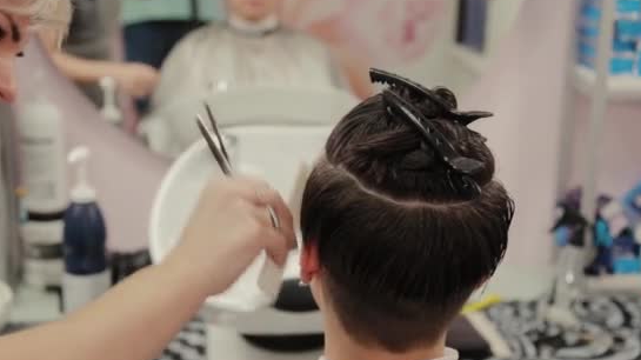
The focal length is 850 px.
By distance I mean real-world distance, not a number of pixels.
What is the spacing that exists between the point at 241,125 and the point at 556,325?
2.52 ft

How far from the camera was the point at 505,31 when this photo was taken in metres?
1.97

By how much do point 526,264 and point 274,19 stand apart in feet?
2.91

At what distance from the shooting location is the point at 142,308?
73 centimetres

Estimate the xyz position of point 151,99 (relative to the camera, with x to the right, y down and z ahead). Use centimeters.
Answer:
(-38, -18, 191)

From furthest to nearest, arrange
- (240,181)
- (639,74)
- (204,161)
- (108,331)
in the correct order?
(639,74)
(204,161)
(240,181)
(108,331)

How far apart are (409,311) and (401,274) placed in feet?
0.17

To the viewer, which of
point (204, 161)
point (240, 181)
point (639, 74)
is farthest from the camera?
point (639, 74)

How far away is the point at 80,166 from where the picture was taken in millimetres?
1762

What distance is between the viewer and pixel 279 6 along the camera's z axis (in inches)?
74.2

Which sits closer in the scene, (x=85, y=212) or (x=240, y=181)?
(x=240, y=181)

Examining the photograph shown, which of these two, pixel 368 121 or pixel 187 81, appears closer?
pixel 368 121

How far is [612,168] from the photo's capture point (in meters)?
2.11

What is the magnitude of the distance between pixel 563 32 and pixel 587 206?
440 millimetres

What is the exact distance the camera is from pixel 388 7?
194cm

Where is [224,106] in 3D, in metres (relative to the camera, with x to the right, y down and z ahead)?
(-0.21, -0.16, 1.81)

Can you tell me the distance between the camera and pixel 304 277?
0.94 meters

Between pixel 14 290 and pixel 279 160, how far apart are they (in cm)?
68

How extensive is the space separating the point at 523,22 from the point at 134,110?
935 mm

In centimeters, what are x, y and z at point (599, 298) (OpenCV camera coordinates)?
(62, 26, 190)

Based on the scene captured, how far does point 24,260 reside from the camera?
1.89 m

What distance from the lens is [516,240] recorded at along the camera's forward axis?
2.16 metres
